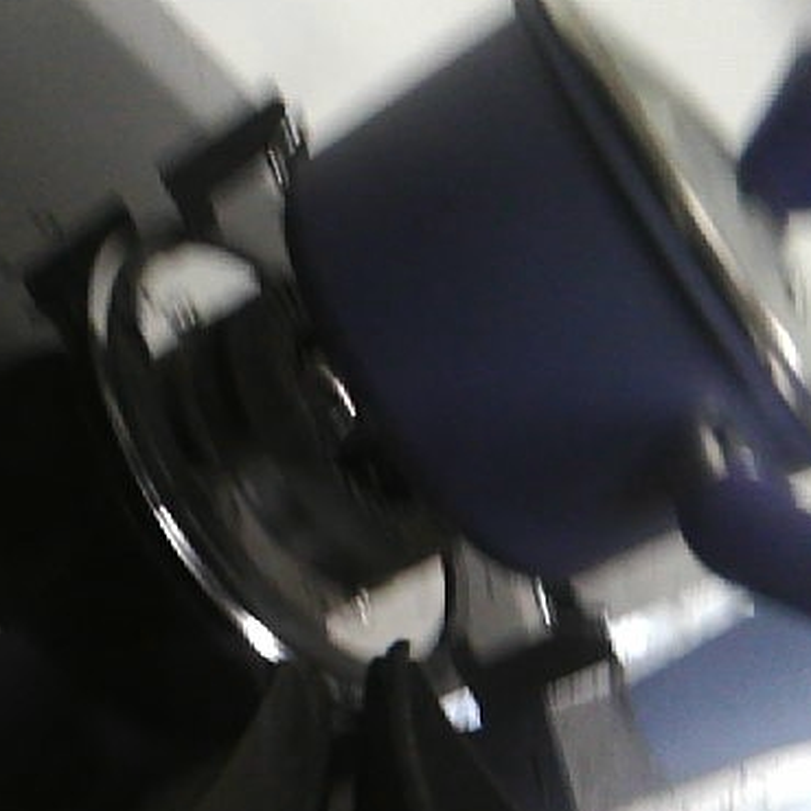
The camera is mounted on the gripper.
### Should someone behind the camera, looking the same way, grab the blue dished lid knob @ column 801, row 163 with their right or left hand to avoid reaching across their body?
right

### If this image were spun half a turn, would the gripper appear left of the long handle @ column 741, row 520?
no

